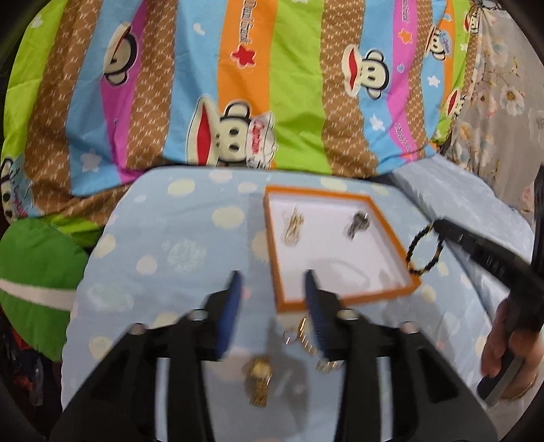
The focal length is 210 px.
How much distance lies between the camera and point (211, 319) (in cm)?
7.4

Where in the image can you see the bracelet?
(423, 250)

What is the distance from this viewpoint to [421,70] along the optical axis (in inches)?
21.10

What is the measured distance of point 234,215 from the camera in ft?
1.053

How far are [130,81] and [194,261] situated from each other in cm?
50.9

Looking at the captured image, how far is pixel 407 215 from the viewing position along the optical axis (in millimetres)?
410

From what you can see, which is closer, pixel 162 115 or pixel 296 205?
pixel 296 205

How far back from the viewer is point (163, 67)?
35.9 cm

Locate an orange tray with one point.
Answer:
(343,299)

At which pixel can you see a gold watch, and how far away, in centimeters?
(260, 377), 15.7 centimeters

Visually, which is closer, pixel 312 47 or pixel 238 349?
pixel 238 349

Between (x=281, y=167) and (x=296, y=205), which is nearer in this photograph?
(x=296, y=205)

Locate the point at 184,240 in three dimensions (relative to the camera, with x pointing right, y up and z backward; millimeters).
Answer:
(-120, -27, -268)

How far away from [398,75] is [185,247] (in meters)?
0.827

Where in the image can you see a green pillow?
(34, 289)

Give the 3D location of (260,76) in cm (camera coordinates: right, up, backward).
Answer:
(-2.7, 35.4, -42.5)

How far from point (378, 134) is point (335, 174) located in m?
0.222

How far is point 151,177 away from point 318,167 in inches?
15.47

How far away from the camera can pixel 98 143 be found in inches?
13.70

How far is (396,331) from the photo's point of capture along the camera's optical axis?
63 mm

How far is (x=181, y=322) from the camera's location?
0.069 metres
